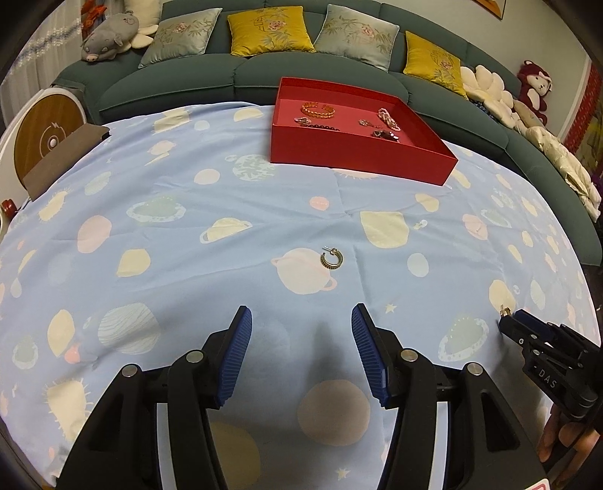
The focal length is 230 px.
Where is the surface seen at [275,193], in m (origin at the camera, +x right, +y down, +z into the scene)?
(-0.027, -0.058, 0.222)

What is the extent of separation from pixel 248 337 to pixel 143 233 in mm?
146

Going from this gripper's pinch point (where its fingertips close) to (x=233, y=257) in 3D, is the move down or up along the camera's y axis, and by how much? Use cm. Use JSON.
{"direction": "up", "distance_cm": 3.2}

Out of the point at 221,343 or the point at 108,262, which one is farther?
the point at 108,262

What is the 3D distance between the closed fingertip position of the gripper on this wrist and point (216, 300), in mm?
64

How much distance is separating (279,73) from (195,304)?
34.41 inches

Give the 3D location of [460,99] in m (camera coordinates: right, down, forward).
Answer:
(0.805, -0.786, 0.793)

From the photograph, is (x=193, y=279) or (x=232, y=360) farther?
(x=193, y=279)

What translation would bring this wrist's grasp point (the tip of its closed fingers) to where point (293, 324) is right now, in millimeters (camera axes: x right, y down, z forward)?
(-6, 13, 21)

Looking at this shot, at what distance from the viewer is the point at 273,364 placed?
135mm

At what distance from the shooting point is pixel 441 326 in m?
0.160

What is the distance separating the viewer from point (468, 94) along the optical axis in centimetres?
85.7

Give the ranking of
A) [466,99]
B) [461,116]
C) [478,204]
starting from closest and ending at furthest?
[478,204], [461,116], [466,99]

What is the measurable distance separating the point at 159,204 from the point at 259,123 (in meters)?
0.194

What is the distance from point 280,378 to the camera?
5.12 inches

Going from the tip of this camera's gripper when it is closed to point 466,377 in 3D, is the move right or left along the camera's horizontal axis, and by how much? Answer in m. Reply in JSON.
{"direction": "right", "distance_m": 0.058}

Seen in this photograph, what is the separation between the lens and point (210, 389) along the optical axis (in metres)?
0.064

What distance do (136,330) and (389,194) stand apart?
26.7 cm

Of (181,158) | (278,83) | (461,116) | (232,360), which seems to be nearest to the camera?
(232,360)

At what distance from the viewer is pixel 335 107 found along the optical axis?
379 mm

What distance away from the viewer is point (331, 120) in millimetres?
341

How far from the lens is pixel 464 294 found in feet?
0.590

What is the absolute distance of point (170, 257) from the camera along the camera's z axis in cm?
16.6

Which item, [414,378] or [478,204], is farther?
[478,204]

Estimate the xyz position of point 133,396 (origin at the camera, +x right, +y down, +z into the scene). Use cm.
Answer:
(-5.5, 4.6, 5.0)

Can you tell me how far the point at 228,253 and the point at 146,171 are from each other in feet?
0.556

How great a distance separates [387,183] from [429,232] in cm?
7.8
